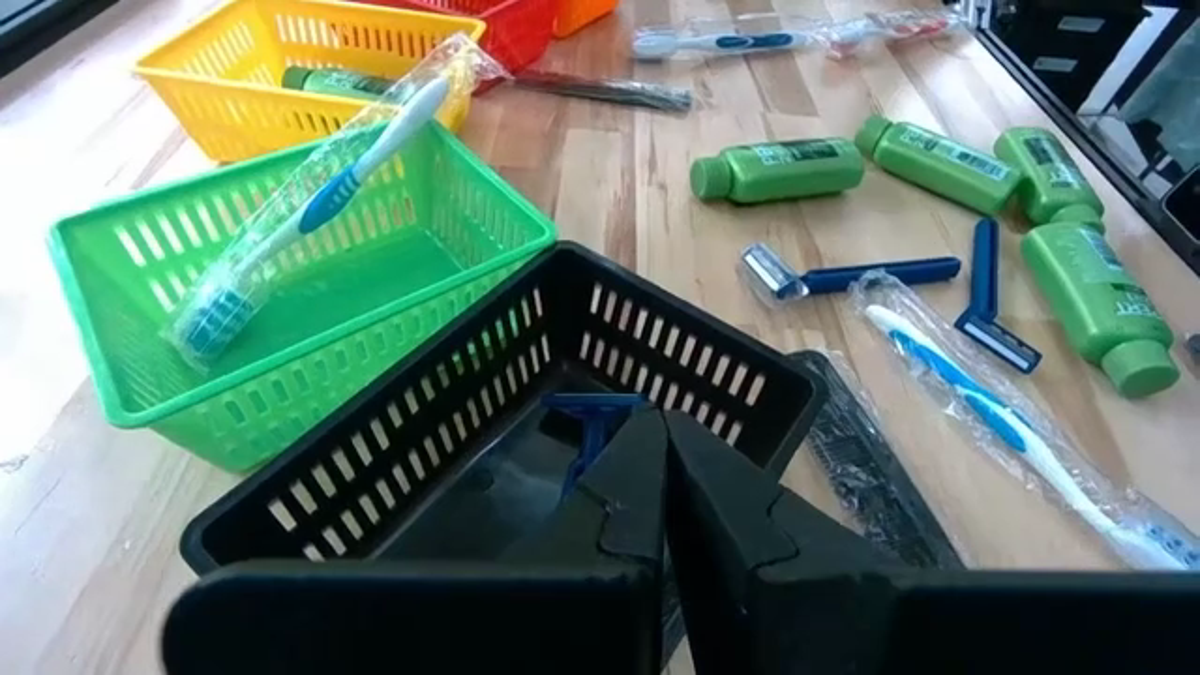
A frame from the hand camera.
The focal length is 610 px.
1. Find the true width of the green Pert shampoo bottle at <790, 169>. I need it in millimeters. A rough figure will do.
32 mm wide.
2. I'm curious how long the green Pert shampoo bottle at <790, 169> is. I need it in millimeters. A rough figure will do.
I'd guess 101 mm.
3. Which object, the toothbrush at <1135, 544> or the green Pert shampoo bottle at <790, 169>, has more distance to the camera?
The green Pert shampoo bottle.
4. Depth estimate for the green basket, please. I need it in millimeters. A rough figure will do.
I'd say 309 mm.
